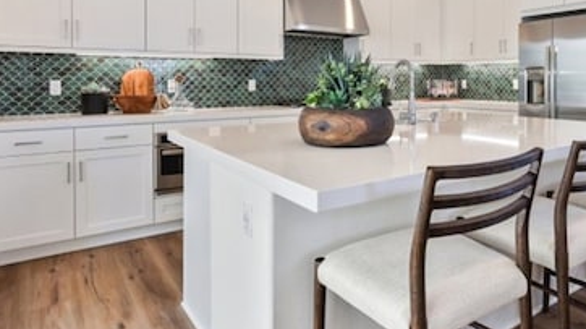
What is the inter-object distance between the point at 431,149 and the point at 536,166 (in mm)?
478

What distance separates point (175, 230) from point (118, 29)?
5.17ft

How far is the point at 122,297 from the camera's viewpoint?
110 inches

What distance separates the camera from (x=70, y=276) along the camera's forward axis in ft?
10.4

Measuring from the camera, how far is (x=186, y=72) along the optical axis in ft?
14.2

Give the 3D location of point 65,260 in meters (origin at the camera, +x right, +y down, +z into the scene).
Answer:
(-1.41, 0.59, 3.46)

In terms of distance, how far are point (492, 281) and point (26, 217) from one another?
3.07 meters

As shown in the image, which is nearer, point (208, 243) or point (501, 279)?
point (501, 279)

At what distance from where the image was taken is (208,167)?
208 cm

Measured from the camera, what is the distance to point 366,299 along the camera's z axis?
1.27 m

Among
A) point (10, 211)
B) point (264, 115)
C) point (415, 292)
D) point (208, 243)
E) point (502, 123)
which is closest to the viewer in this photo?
point (415, 292)

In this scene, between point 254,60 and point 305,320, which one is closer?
point 305,320

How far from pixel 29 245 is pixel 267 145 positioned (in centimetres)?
227

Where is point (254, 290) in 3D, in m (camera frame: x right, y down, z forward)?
(-0.11, 0.40, 1.61)

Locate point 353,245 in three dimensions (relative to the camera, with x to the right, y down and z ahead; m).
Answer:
(0.19, 0.25, 1.48)

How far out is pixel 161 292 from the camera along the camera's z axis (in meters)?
2.81

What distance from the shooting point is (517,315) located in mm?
2132

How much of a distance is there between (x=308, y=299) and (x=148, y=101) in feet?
8.78

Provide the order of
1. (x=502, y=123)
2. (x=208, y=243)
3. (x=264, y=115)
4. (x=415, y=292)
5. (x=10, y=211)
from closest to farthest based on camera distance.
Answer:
(x=415, y=292)
(x=208, y=243)
(x=502, y=123)
(x=10, y=211)
(x=264, y=115)

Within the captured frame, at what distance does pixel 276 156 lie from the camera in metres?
1.58

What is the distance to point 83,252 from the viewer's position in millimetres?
3602

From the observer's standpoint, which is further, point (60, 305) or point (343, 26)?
point (343, 26)

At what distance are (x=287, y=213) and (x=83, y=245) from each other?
261cm
